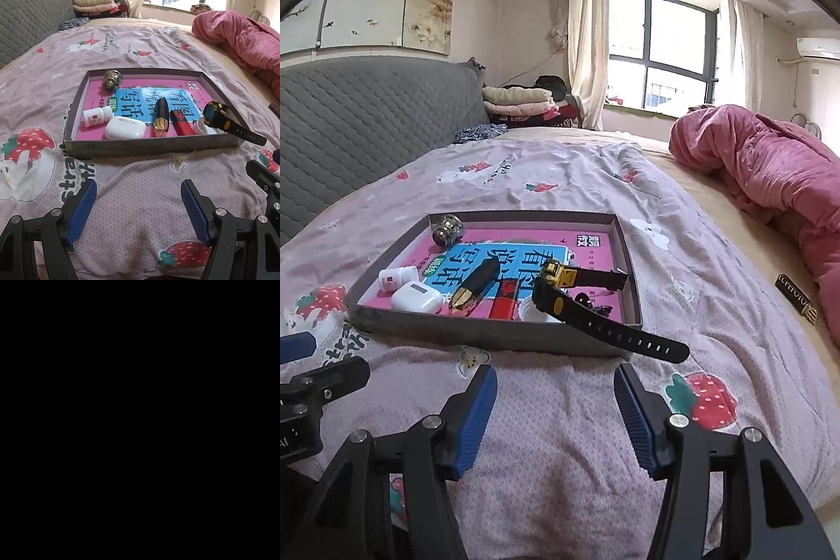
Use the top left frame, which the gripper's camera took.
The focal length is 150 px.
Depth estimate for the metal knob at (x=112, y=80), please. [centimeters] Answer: 29.1 centimeters
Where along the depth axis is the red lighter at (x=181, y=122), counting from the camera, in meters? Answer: 0.246 meters
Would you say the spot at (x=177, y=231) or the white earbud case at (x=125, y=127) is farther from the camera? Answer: The white earbud case at (x=125, y=127)
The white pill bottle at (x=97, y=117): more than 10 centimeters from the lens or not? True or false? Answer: True
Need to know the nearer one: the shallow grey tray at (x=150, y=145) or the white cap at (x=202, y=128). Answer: The shallow grey tray
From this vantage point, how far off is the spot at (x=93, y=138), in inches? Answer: 8.9 inches
